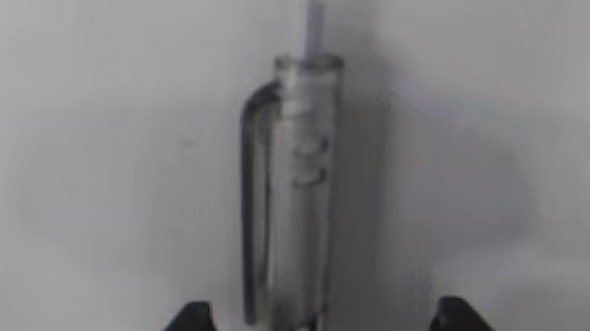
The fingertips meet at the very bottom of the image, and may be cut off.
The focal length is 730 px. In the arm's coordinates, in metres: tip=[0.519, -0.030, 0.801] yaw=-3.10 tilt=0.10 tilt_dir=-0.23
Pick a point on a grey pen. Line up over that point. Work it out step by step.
Grey pen: at (290, 115)
Spot straight below the gripper: (320, 307)
Error right in the picture ~ -0.005 m
Error up in the picture ~ 0.034 m
Picture right, in the arm's axes = (cos(yaw), sin(yaw)) = (cos(-3.10), sin(-3.10)) = (-0.999, -0.042)
Picture up, in the arm's axes = (-sin(yaw), cos(yaw)) = (0.042, -0.999)
Move = error right * picture right + error up * picture up = -0.005 * (-0.999, -0.042) + 0.034 * (0.042, -0.999) = (0.006, -0.034) m
New position = tip + move = (0.519, -0.030) + (0.006, -0.034) = (0.525, -0.064) m
Distance to move = sqrt(0.006**2 + (-0.034)**2) = 0.035 m
Lined up to begin with (within 0.02 m)? 0.035 >= 0.02, so no
